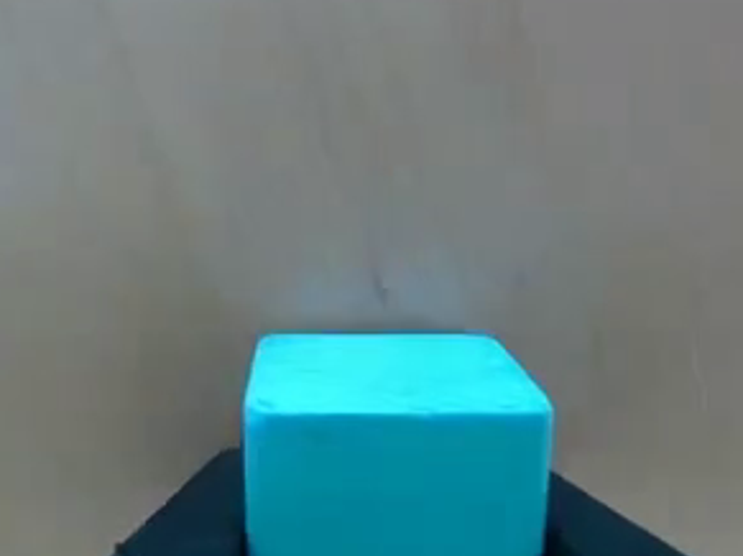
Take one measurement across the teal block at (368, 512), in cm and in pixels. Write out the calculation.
True span ≈ 2.9 cm
Edge pixels: (246, 512), (545, 512)
Apparent span = 545 - 246 = 299 px
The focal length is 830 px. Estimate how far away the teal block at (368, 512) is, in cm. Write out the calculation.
Distance = focal length × true span / apparent span = 830 × 2.9 / 299 = 8.1 cm
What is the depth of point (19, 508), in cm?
12.8
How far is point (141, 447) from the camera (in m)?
0.124
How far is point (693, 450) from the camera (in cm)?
11.9
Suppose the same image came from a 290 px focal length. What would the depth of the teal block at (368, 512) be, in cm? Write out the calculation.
Distance = focal length × true span / apparent span = 290 × 2.9 / 299 = 2.8 cm
